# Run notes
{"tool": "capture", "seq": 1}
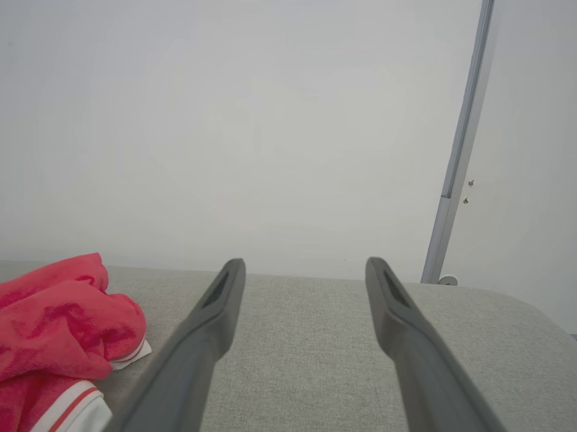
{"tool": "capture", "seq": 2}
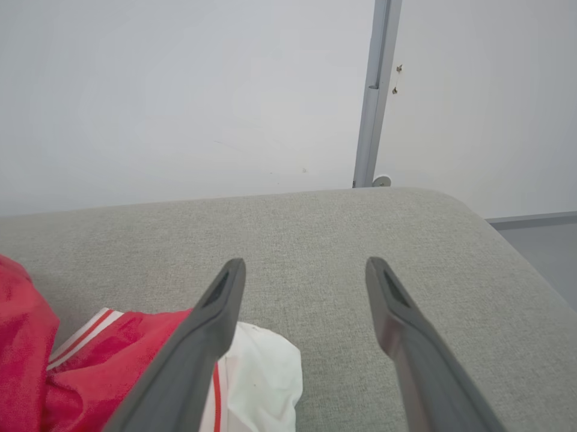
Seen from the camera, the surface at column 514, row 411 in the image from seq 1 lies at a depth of 249 mm.
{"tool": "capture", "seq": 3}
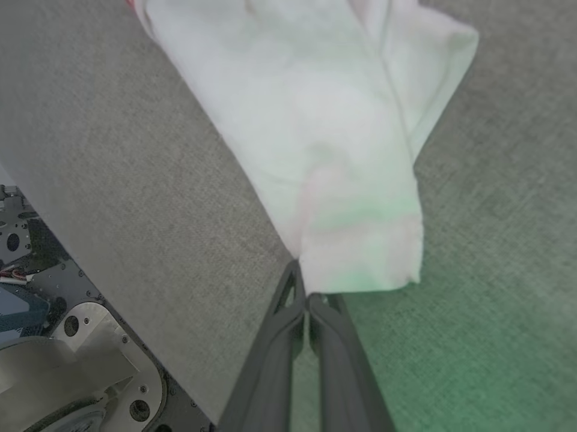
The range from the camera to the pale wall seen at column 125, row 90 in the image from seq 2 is 454 mm.
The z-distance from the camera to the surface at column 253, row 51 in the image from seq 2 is 451 mm.
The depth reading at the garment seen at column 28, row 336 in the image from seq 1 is 185 mm.
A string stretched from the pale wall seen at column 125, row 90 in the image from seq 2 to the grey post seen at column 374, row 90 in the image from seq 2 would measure 423 mm.
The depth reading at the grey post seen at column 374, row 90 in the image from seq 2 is 556 mm.
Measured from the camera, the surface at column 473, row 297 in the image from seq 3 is 94 mm away.
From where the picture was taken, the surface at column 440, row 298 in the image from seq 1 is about 417 mm away.
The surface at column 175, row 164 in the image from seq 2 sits 537 mm from the camera.
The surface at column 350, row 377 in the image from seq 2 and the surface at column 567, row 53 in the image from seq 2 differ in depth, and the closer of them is the surface at column 350, row 377 in the image from seq 2.
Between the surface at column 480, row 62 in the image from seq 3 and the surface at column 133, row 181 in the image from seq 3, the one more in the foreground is the surface at column 480, row 62 in the image from seq 3.
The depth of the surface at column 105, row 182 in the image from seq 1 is 568 mm.
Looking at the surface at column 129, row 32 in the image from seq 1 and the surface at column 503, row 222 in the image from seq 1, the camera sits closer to the surface at column 129, row 32 in the image from seq 1.
